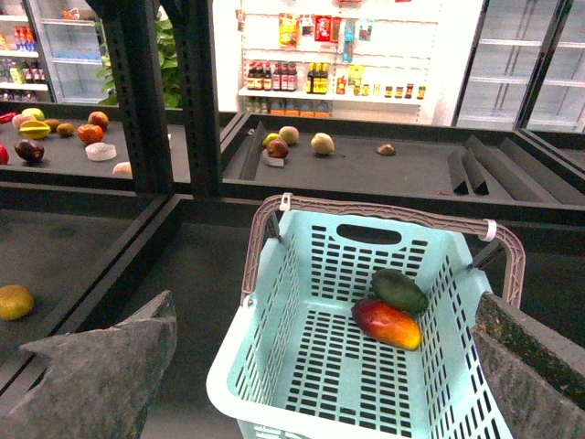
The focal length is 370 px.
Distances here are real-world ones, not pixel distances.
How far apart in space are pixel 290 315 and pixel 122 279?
12.77 inches

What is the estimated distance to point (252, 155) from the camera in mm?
1327

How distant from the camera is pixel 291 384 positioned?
0.540 m

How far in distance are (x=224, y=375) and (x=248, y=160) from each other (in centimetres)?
98.6

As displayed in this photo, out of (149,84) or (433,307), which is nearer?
(433,307)

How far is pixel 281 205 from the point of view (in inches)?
15.96

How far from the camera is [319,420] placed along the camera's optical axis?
0.309 metres

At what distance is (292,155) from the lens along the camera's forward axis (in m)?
1.464

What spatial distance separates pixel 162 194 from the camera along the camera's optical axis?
95.1 centimetres

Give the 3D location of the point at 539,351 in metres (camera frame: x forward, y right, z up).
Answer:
(0.079, 0.054, -0.028)

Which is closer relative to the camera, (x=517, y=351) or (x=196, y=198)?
(x=517, y=351)

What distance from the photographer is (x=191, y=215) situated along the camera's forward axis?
949mm

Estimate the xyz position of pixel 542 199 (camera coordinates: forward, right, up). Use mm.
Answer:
(1094, 758, 74)

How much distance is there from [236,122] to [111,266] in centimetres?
102.8

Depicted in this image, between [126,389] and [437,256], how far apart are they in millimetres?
587

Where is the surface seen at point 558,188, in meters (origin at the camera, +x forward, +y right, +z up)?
(1.191, 0.877, 0.117)

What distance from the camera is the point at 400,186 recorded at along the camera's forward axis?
1.229 m

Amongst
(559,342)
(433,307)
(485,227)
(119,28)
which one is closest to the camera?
(559,342)

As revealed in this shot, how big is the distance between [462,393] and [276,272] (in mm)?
270

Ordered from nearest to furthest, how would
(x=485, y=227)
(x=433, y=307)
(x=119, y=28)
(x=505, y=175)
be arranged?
(x=485, y=227) < (x=433, y=307) < (x=119, y=28) < (x=505, y=175)

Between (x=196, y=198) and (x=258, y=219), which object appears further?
(x=196, y=198)

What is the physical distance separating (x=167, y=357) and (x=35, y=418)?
3.3cm

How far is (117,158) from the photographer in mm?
1338
